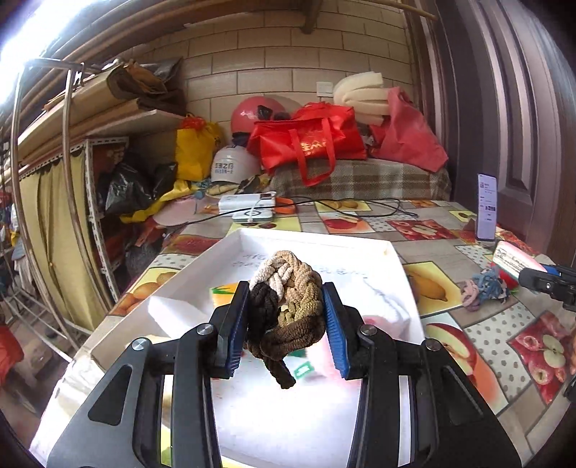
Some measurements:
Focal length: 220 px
Prompt: depth check: pixel 159,187 beyond pixel 273,343? Write 1 for yes and 0 for no.
Response: 1

Prompt: Pixel 430,93 is how far from the camera? I need it in mm. No need to be exact.
Response: about 714mm

Prompt: what depth is pixel 297,332 at
I need it in mm. No need to be exact.
Response: about 90mm

Prompt: Pixel 232,76 farther than pixel 451,112 by? I need it in mm. No need to be exact.
Response: about 242mm

Prompt: Tell me the distance from the viewpoint to pixel 217,345. I need it in mm. No need to be exact.
Response: about 71mm

